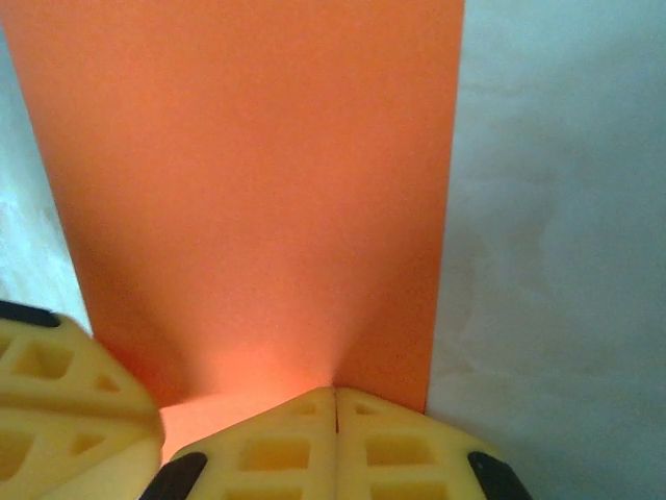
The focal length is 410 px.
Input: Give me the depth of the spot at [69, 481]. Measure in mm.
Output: 74mm
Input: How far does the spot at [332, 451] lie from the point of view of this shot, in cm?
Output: 6.4cm
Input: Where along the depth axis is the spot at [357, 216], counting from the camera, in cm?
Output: 7.3cm
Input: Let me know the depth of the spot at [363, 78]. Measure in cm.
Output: 6.4cm
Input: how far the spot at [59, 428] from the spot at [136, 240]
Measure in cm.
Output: 5.1cm
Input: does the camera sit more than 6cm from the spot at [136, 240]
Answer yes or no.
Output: yes
